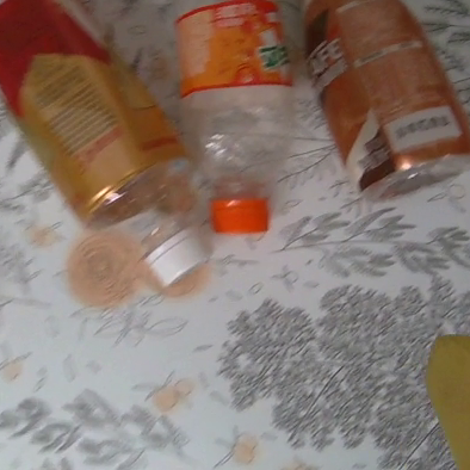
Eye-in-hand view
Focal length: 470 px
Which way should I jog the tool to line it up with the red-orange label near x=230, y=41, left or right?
right
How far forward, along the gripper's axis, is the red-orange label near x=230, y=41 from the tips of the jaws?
158 millimeters
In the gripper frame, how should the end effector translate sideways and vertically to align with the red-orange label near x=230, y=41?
right by 19 millimeters, up by 40 millimeters
